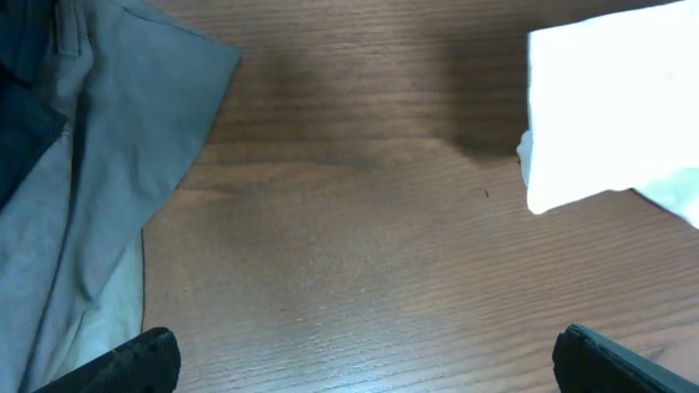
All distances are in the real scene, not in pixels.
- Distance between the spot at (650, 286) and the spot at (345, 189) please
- 24.9cm.
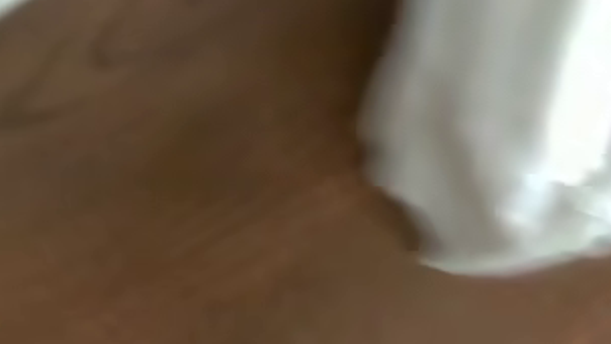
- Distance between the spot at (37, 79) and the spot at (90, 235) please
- 15.5cm.
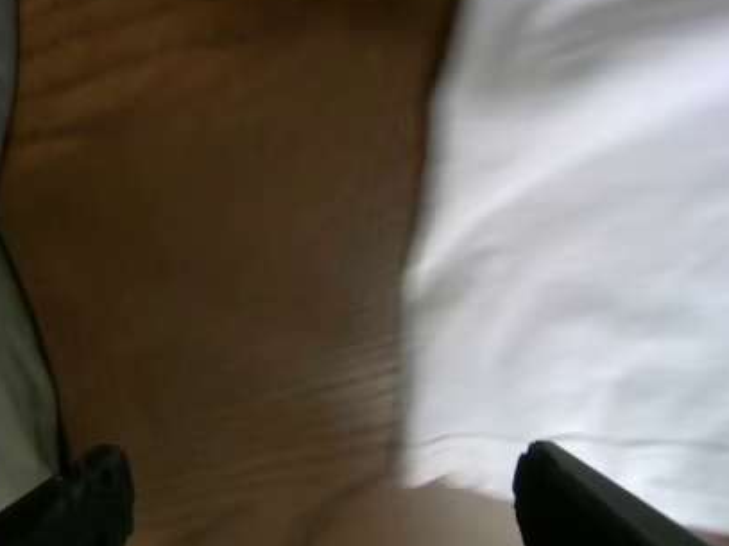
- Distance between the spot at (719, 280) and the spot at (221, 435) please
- 21.9cm.
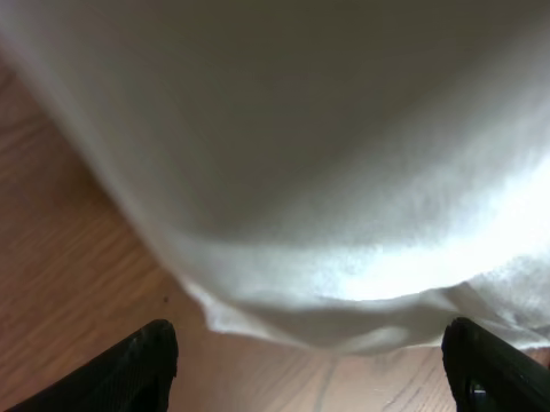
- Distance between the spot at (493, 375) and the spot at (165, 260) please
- 35.6cm.
